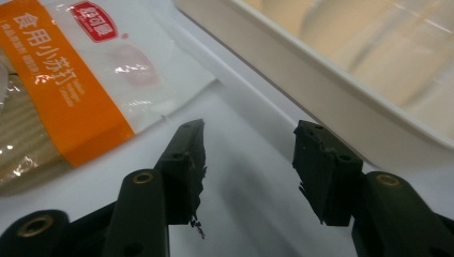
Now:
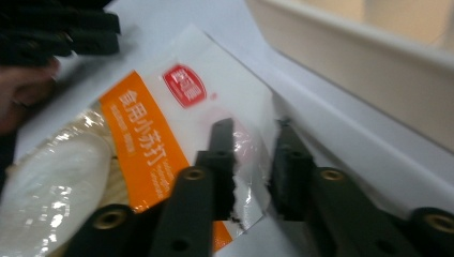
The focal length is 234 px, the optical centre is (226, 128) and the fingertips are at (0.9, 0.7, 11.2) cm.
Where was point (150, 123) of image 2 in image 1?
[55, 50]
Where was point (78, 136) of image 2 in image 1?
out of view
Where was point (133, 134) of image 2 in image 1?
[34, 56]
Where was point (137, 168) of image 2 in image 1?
[43, 85]
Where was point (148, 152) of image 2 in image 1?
[55, 74]
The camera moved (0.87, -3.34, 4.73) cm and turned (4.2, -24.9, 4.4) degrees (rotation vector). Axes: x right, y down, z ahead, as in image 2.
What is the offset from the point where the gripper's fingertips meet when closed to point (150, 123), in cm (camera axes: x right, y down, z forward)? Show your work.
Match in image 1: (55, 50)
Lens distortion: small
With the camera's turn undone = (55, 50) rotated by (-4.2, 24.9, -4.4) degrees = (177, 88)
Disparity in y = 88 - 123 = -35 px
Pixels from centre = 88 - 128 = -40 px
Depth = (focal length * move down - pixels from centre * move ahead) / disparity = (234 * (-3.34) - (-40) * 4.73) / (-35) = (-781.56 - (-189.2)) / (-35) = -592.36 / (-35) = 16.9 cm
Right of the camera = (x - centre x) * depth / focal length = (150 - 226) * 16.9 / 234 = -5.5 cm
Down from the camera = (y - centre y) * depth / focal length = (123 - 128) * 16.9 / 234 = -0.4 cm
Offset = (right, down, depth) - fingertips = (-5.5, -0.4, 16.9) - (0.9, 0.7, 11.2) = (-6.4, -1.1, 5.7) cm
Would closing now pinch that exact spot? no
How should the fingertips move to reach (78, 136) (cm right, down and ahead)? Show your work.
Match in image 1: out of view, so can't triangulate
Depth ~ 17.1 cm
Right of the camera = (x - centre x) * depth / focal length = (78 - 226) * 17.1 / 234 = -10.8 cm
Down from the camera = (y - centre y) * depth / focal length = (136 - 128) * 17.1 / 234 = 0.6 cm
Offset = (right, down, depth) - fingertips = (-10.8, 0.6, 17.1) - (0.9, 0.7, 11.2) = (-11.7, -0.1, 5.9) cm
Would closing now pinch that exact spot? no
